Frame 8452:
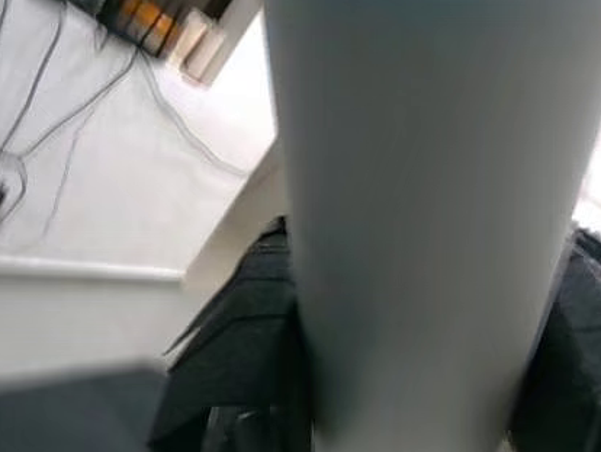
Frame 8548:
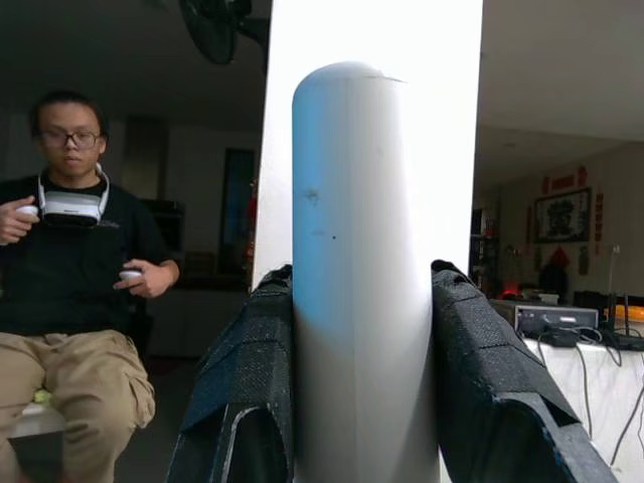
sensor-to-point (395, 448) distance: 71 mm
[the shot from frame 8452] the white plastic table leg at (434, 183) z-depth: 58 mm
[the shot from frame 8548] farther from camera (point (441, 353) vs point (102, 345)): point (102, 345)
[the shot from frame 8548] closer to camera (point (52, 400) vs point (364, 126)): point (364, 126)
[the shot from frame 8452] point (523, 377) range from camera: 71 mm
